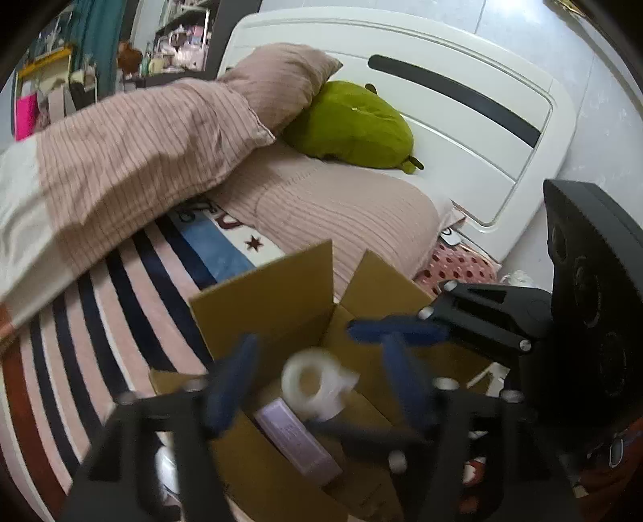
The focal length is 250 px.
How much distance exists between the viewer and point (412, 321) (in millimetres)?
129

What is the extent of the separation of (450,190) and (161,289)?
27.07 inches

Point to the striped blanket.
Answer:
[80, 321]

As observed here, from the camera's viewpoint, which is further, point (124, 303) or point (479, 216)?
point (479, 216)

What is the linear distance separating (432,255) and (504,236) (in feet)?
0.868

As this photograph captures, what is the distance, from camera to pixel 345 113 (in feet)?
1.580

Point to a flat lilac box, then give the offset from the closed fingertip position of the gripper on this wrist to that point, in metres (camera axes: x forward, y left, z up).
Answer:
(297,442), offset (0.072, 0.022, -0.135)

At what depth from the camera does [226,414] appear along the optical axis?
0.070m

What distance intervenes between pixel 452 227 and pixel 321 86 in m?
0.504

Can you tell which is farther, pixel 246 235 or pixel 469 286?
pixel 246 235

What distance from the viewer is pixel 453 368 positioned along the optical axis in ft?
0.525

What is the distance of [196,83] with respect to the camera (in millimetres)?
331

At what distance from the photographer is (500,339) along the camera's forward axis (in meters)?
0.096

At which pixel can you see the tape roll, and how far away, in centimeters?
[312, 382], 27.7 centimeters

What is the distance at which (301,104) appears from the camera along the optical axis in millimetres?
451

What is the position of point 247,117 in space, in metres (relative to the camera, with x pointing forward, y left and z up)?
(0.349, 0.124, 0.264)

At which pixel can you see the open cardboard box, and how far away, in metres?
[265, 297], 0.185 metres

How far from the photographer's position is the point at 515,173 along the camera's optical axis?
17.23 inches

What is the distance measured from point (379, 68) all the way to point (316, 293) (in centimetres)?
71.4

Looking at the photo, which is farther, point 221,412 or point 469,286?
point 469,286

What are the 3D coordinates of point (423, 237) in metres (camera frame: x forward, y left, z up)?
(0.431, -0.193, 0.064)
